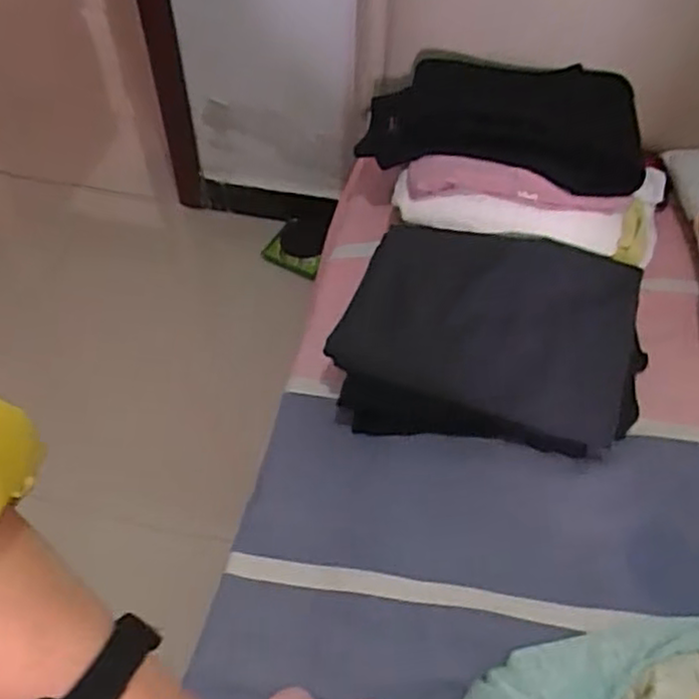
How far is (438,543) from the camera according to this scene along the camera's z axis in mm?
913

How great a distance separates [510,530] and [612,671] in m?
0.200

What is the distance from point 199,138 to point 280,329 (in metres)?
0.513

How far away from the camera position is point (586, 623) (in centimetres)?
77.2

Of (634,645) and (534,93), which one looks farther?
(534,93)

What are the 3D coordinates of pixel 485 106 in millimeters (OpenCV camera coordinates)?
(187, -333, 1020)

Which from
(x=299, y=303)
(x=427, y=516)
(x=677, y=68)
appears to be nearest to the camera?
(x=427, y=516)

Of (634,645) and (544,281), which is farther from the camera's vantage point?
(544,281)

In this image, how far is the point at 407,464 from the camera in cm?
93.3

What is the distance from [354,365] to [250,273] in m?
0.983

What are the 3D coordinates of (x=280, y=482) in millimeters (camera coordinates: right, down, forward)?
(-88, 171, 953)

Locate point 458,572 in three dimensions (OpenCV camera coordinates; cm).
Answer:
(13.1, 27.0, 89.6)

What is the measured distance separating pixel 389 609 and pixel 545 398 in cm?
31.1

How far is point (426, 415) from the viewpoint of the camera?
0.914 meters

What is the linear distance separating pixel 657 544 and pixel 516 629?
0.674 feet

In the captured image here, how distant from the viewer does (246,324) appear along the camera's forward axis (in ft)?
6.094

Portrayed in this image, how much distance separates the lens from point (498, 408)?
2.938ft

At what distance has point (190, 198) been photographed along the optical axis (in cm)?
192.8

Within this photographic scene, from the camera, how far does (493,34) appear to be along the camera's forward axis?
1.262 meters

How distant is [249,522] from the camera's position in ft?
3.089

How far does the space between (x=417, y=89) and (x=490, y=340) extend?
0.441 metres

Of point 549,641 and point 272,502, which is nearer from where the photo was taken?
point 549,641

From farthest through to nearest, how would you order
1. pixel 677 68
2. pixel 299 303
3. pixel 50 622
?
pixel 299 303 > pixel 677 68 > pixel 50 622
